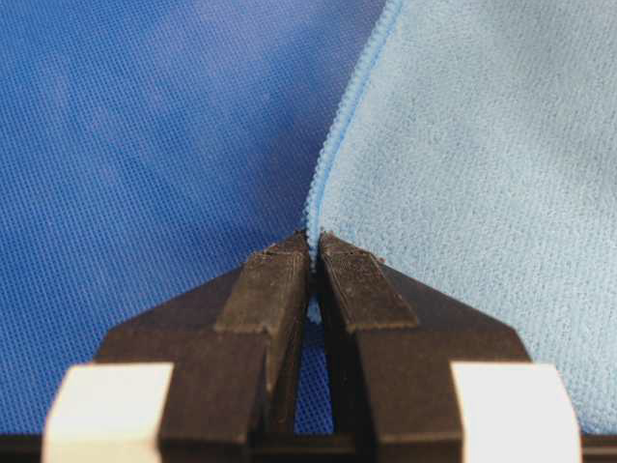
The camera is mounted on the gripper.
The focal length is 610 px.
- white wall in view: False.
- measured depth of point (572, 287): 172mm.
- towel position in the image: (483, 192)
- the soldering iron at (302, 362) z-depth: Not in view.
- point (25, 165) camera range: 182mm.
